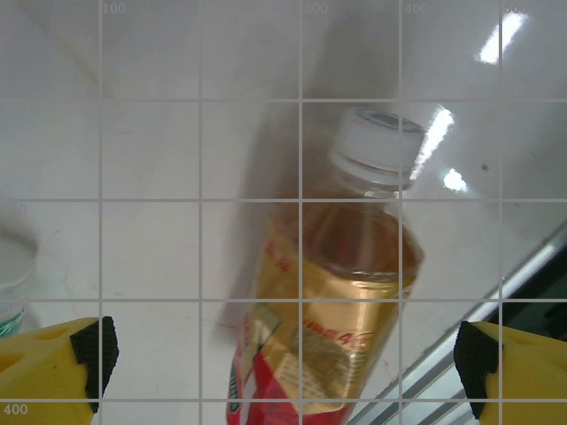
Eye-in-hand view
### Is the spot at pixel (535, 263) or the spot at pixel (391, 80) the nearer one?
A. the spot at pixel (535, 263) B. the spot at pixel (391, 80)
B. the spot at pixel (391, 80)

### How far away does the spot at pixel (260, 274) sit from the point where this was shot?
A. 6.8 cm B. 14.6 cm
B. 14.6 cm

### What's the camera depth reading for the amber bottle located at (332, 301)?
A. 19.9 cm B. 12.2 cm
B. 12.2 cm

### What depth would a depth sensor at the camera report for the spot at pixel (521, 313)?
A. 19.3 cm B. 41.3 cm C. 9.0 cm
A. 19.3 cm

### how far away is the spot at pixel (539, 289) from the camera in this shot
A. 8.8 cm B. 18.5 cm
B. 18.5 cm

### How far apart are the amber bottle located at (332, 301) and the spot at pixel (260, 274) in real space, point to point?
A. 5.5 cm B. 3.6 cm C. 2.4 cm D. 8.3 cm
B. 3.6 cm

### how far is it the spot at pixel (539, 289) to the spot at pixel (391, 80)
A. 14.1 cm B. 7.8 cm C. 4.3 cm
A. 14.1 cm

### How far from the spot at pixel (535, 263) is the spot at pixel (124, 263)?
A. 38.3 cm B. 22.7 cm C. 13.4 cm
B. 22.7 cm

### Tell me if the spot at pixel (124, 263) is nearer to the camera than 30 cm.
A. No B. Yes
B. Yes

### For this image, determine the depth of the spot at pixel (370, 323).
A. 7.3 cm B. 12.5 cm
B. 12.5 cm

